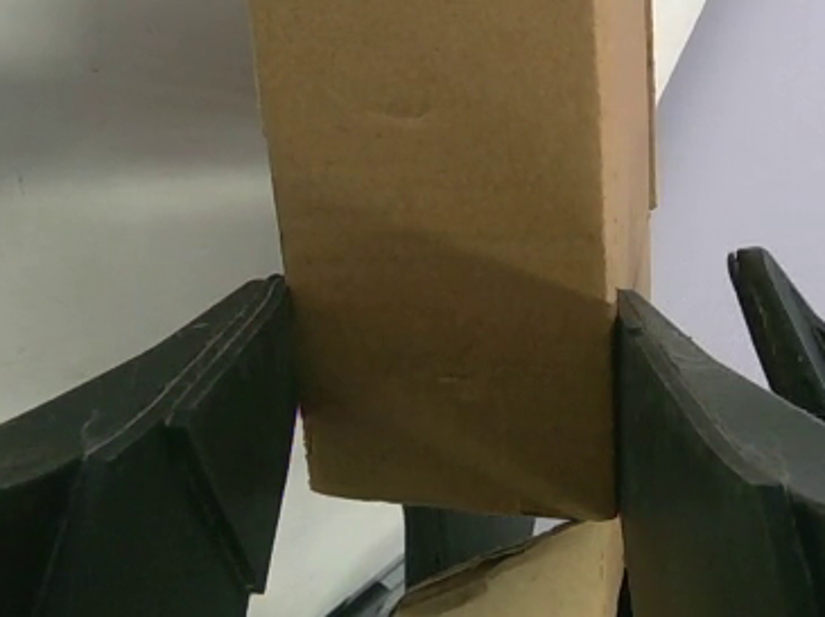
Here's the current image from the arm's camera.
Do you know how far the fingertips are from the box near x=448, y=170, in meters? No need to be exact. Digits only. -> 0.03
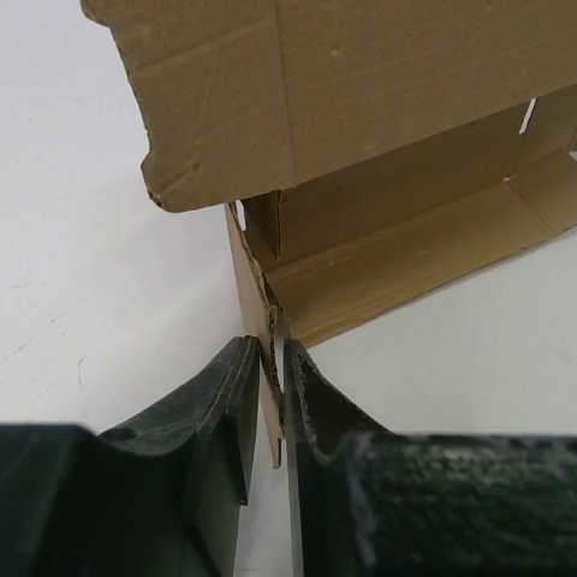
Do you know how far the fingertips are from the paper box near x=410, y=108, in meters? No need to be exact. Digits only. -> 0.09
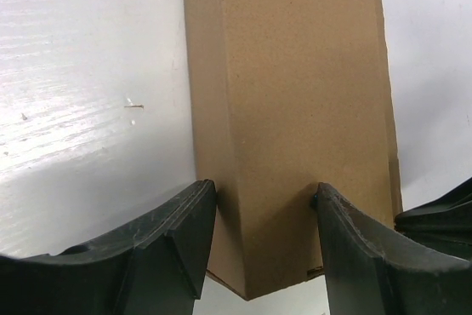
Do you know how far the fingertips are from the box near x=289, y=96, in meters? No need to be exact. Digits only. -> 0.04
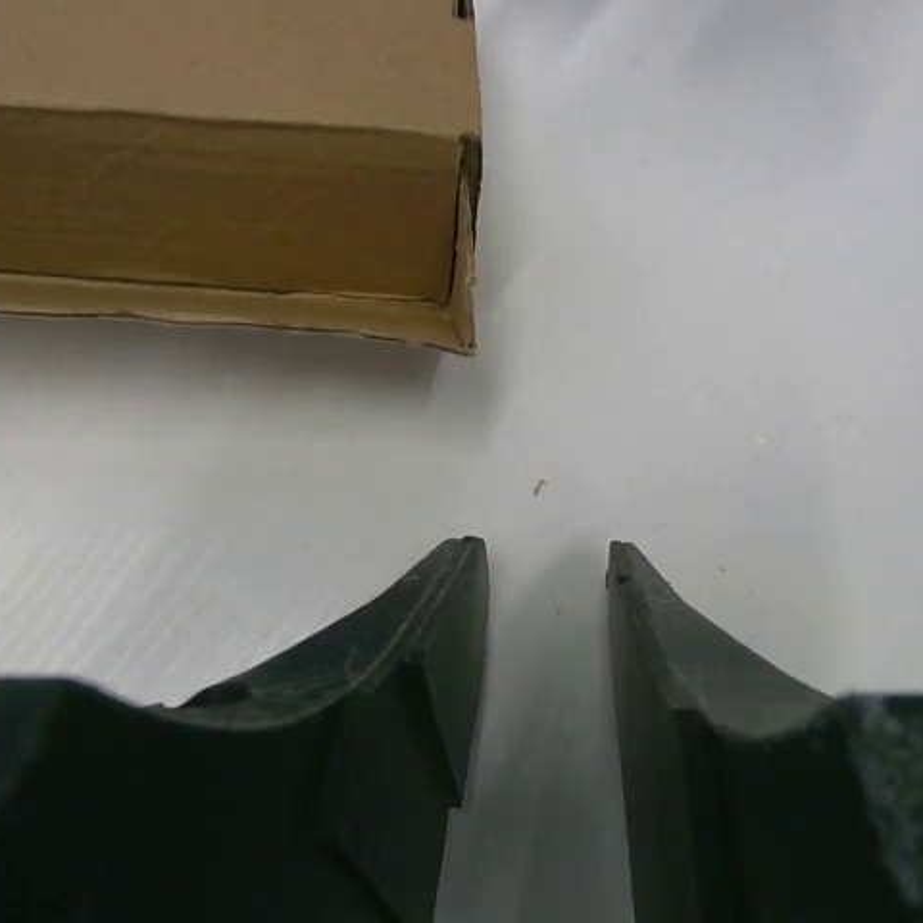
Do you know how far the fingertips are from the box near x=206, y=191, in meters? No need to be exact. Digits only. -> 0.09
